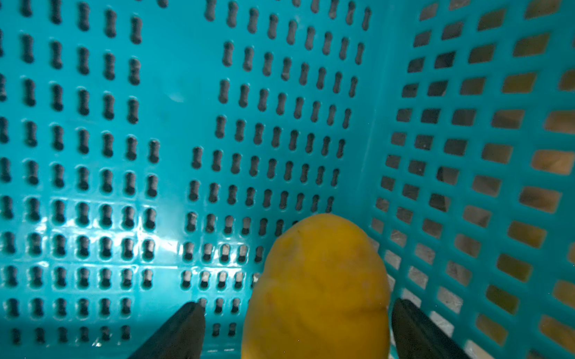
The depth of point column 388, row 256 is 12 centimeters.
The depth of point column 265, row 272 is 10 centimeters.
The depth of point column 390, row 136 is 12 centimeters.
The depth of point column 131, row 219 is 11 centimeters.
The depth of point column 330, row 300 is 8 centimeters.
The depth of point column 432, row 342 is 7 centimeters.
